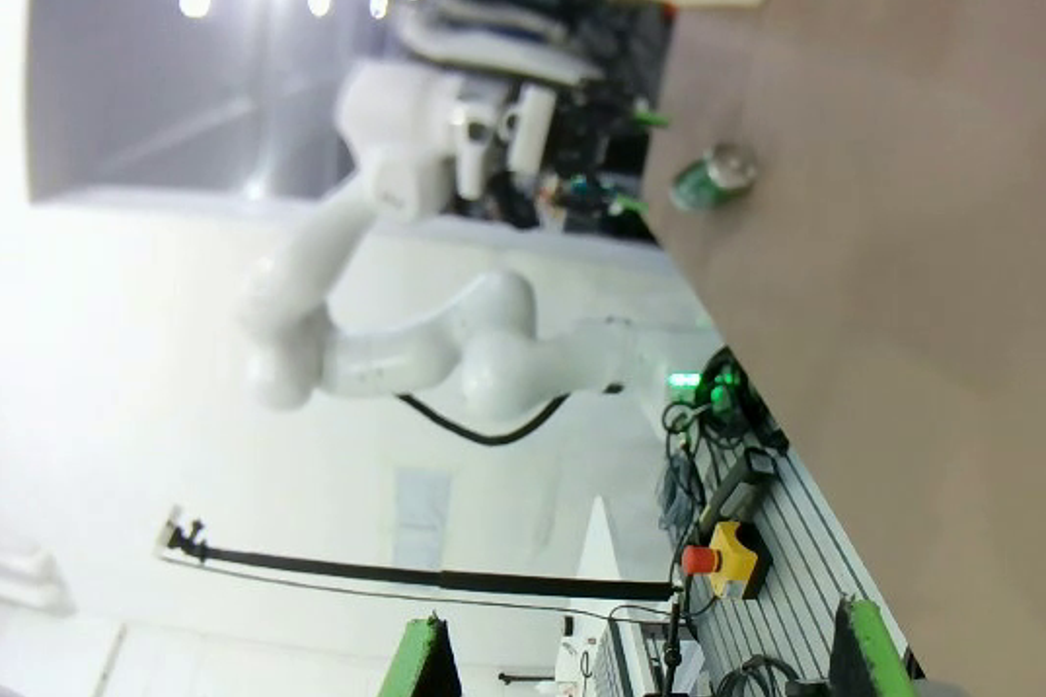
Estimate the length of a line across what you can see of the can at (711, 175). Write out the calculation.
Physical span ≈ 5.1 cm
Edge pixels: (701, 160), (728, 200)
Apparent span = sqrt((728 - 701)^2 + (200 - 160)^2) = 48 px
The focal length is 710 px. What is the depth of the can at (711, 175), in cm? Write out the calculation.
Distance from the camera = focal length * physical span / apparent span = 710 * 5.1 / 48 = 75.4 cm
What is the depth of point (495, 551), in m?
2.351
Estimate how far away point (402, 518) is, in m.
2.234
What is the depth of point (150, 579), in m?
2.141
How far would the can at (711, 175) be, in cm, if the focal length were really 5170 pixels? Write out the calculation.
Distance from the camera = focal length * physical span / apparent span = 5170 * 5.1 / 48 = 549.3 cm
